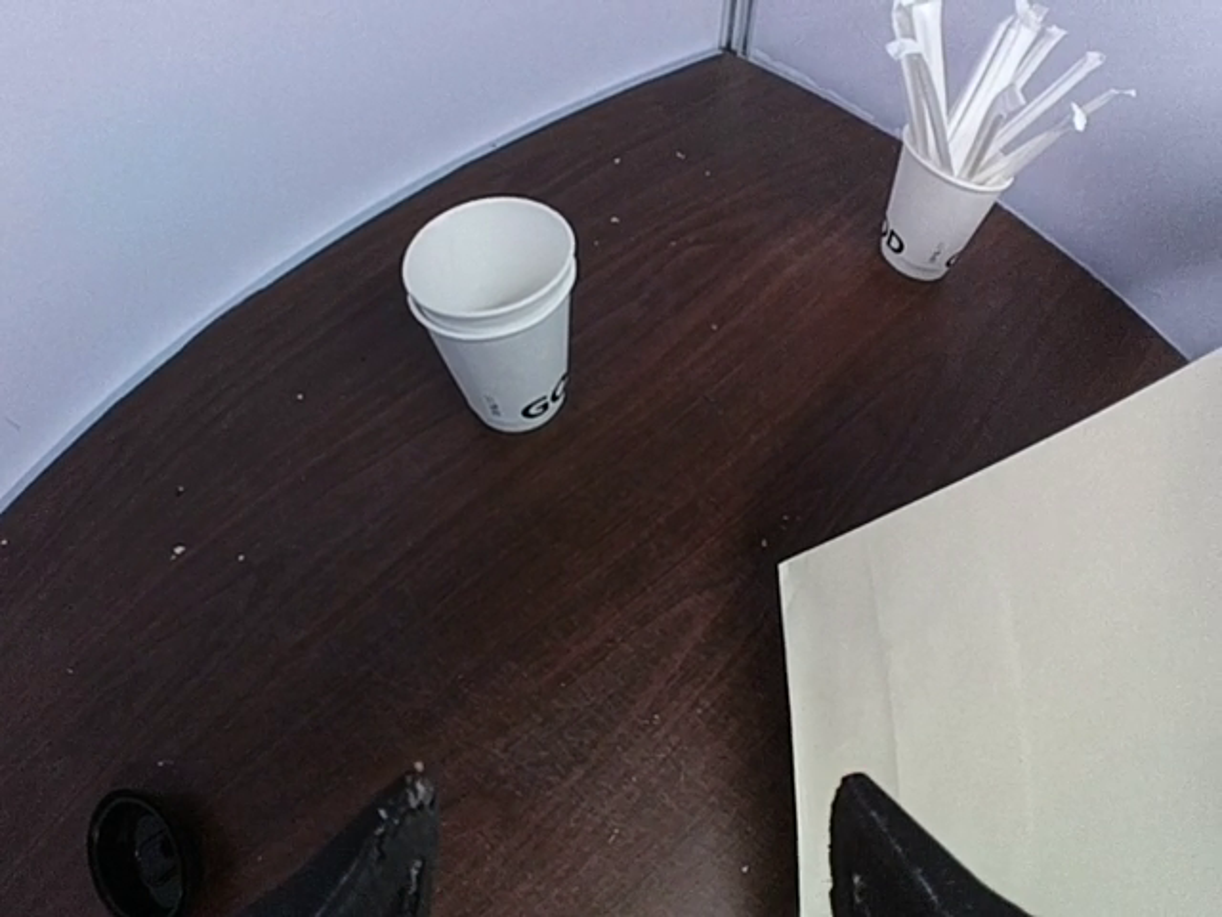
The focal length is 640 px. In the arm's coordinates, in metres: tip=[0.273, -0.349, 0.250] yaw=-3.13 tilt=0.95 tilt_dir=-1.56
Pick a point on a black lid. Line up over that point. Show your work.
Black lid: pixel (142, 858)
Going straight down, the gripper lands at: (634, 813)
Error right in the image ≈ -0.294 m
Error up in the image ≈ -0.070 m
Image right, in the arm's axes = (cos(yaw), sin(yaw)) = (cos(-3.13), sin(-3.13)) = (-1.000, -0.012)
Image up, in the arm's axes = (-sin(yaw), cos(yaw)) = (0.012, -1.000)
Move = error right × image right + error up × image up = -0.294 × (-1.000, -0.012) + (-0.070) × (0.012, -1.000) = (0.293, 0.074) m
New position = tip + move = (0.273, -0.349) + (0.293, 0.074) = (0.566, -0.275) m
Distance to move = √(0.293² + 0.074²) = 0.302 m
Lined up to begin with (within 0.02 m)? 0.302 ≥ 0.02, so no
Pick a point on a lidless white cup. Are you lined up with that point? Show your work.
Lidless white cup: pixel (489, 268)
Going straight down, the gripper lands at: (634, 813)
Error right in the image ≈ -0.080 m
Error up in the image ≈ 0.265 m
Image right, in the arm's axes = (cos(yaw), sin(yaw)) = (cos(-3.13), sin(-3.13)) = (-1.000, -0.012)
Image up, in the arm's axes = (-sin(yaw), cos(yaw)) = (0.012, -1.000)
Move = error right × image right + error up × image up = -0.080 × (-1.000, -0.012) + 0.265 × (0.012, -1.000) = (0.083, -0.264) m
New position = tip + move = (0.273, -0.349) + (0.083, -0.264) = (0.356, -0.613) m
Distance to move = √(0.083² + (-0.264)²) = 0.277 m
Lined up (within 0.02 m)? 0.277 ≥ 0.02, so no
